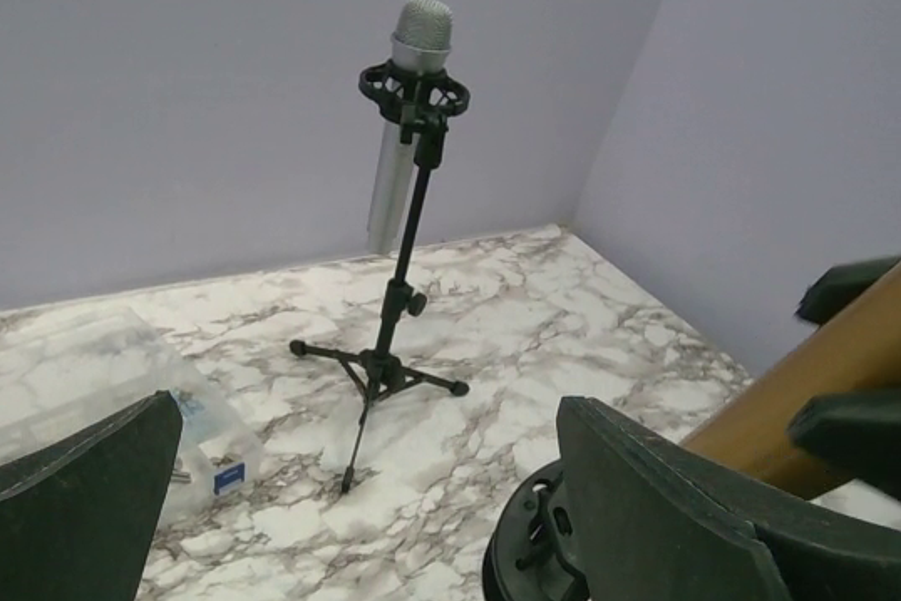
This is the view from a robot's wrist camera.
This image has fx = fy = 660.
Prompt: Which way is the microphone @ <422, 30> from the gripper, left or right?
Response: right

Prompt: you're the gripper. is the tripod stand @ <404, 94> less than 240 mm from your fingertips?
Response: no

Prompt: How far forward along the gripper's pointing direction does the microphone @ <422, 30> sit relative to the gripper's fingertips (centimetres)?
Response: 42.6 cm

